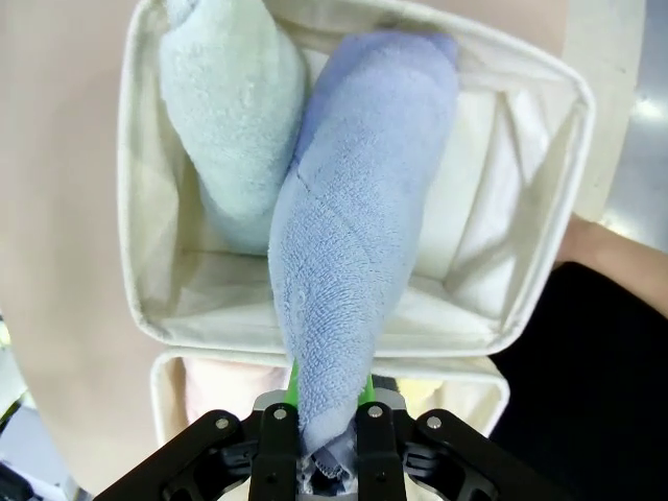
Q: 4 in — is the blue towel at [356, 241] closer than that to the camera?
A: Nope
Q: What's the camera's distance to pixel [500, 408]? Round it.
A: 11 in
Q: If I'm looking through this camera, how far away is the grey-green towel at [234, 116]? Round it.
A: 6 in
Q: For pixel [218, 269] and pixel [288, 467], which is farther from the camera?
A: Pixel [218, 269]
